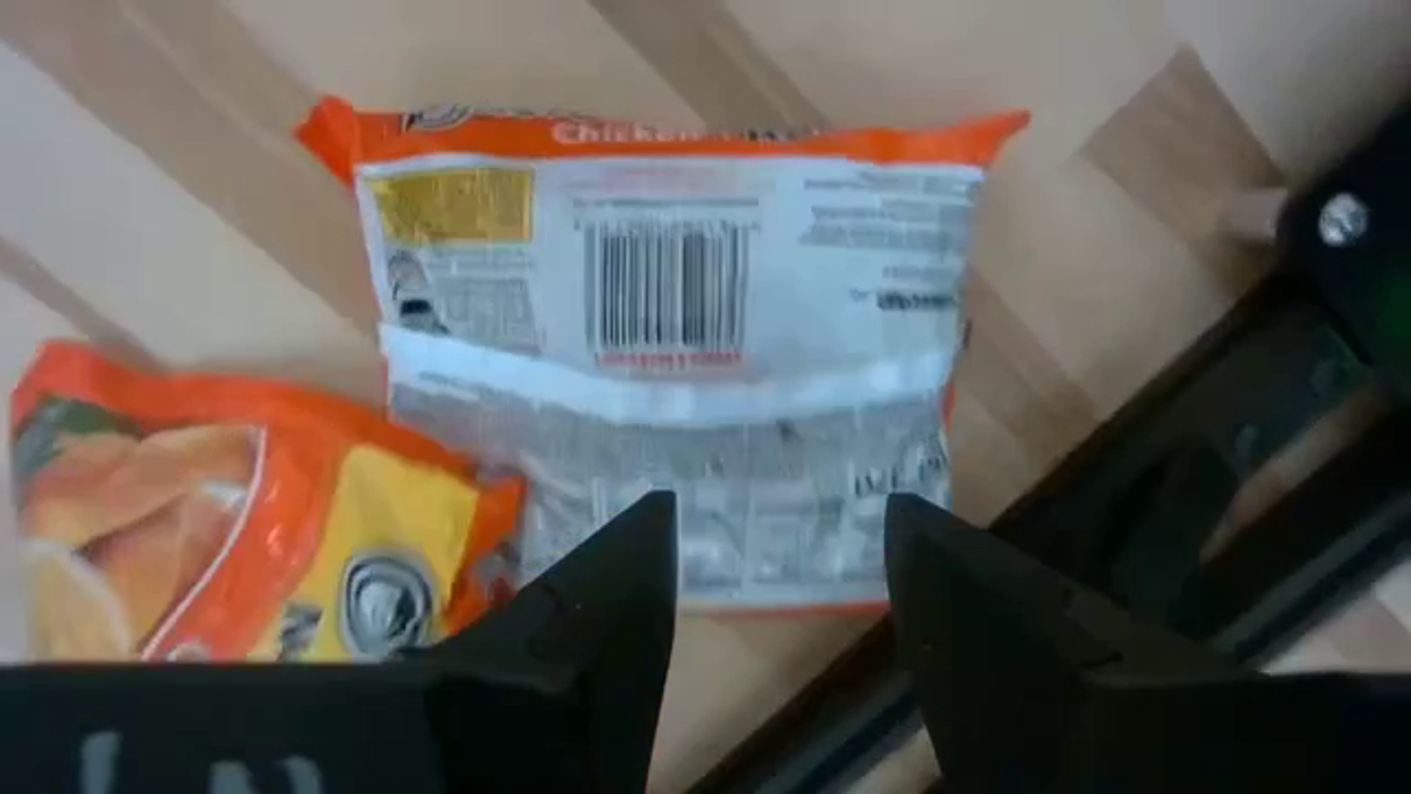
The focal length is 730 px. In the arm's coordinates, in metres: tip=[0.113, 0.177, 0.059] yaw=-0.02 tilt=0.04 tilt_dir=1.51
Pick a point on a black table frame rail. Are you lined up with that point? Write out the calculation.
Black table frame rail: at (1193, 530)
Spot straight below the gripper: (759, 425)
Gap right in the image ~ 0.104 m
Gap up in the image ~ -0.029 m
Image right, in the arm's axes = (cos(yaw), sin(yaw)) = (cos(-0.02), sin(-0.02)) = (1.000, -0.020)
Image up, in the arm's axes = (-sin(yaw), cos(yaw)) = (0.020, 1.000)
Move = gap right * image right + gap up * image up = 0.104 * (1.000, -0.020) + (-0.029) * (0.020, 1.000) = (0.103, -0.031) m
New position = tip + move = (0.113, 0.177) + (0.103, -0.031) = (0.216, 0.146) m
Distance to move = sqrt(0.103**2 + (-0.031)**2) = 0.108 m
Lined up (within 0.02 m)? 0.108 >= 0.02, so no
